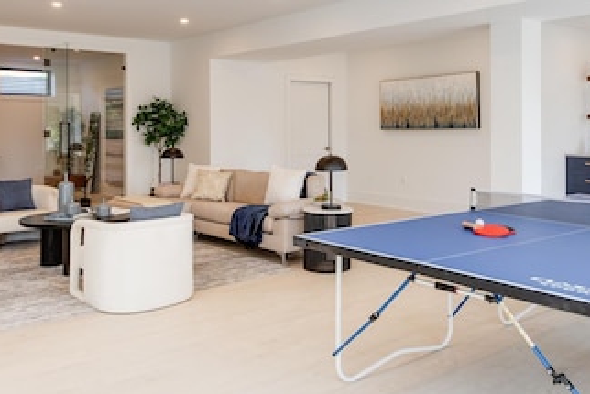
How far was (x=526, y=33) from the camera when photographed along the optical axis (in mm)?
5761

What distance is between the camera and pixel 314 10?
7.30 metres

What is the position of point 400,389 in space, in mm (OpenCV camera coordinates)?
(531, 944, 3178)

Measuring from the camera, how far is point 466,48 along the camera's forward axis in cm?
863

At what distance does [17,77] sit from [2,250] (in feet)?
20.1

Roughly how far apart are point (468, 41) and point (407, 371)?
633cm

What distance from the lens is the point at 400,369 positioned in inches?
135

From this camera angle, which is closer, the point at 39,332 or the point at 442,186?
the point at 39,332

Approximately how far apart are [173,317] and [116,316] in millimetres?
416

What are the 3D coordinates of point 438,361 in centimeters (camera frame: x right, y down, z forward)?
(80, 90, 351)

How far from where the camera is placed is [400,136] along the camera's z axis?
31.9 feet

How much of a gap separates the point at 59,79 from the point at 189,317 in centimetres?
912

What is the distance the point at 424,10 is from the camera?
596 cm

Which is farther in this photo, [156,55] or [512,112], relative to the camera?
[156,55]

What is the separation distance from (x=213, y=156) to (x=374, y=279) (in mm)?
4494

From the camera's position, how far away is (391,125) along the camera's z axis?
9780mm

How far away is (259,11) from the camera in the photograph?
296 inches

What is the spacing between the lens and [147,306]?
181 inches

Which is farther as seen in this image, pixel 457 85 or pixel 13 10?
pixel 457 85

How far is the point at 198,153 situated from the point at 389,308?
571 centimetres

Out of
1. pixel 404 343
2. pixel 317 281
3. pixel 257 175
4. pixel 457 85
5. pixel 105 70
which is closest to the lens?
pixel 404 343

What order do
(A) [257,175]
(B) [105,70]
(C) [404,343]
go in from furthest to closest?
1. (B) [105,70]
2. (A) [257,175]
3. (C) [404,343]

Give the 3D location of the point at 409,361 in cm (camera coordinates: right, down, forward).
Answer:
(64, 90, 352)
